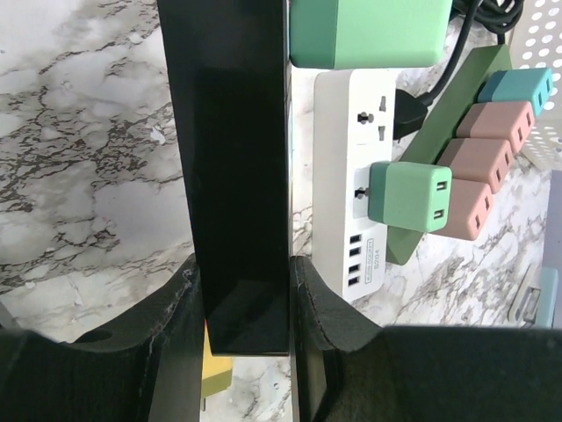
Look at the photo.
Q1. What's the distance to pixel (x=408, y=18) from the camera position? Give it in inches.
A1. ~4.0 in

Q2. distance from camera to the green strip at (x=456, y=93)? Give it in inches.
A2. ~14.1 in

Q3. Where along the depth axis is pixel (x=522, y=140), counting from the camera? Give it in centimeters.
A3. ~30.7 cm

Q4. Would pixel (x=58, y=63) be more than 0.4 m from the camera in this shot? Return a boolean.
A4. False

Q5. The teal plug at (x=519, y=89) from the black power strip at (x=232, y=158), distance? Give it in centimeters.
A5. ~31.4 cm

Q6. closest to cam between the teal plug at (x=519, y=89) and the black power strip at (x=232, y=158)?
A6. The black power strip

